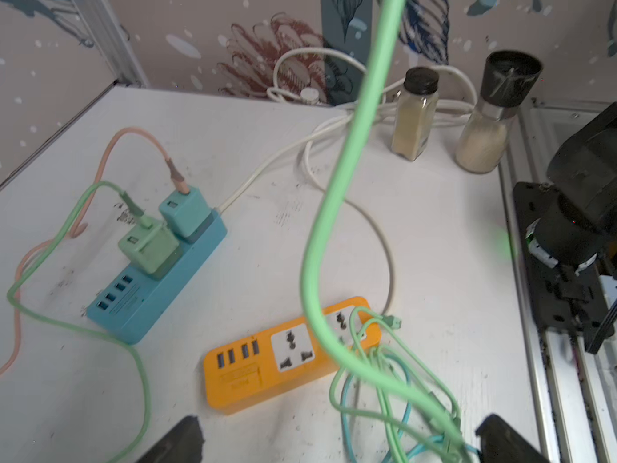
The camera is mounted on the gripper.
Query: Which way to the blue power strip at (158, 292) from the tool tip, left or right?
Result: left
Query: From the jaws, how far left or right is the orange strip at (282, 352) (m)?
Result: 0.050 m left
Query: i need the depth for the blue power strip at (158, 292)
Measure in m.
Result: 0.308 m
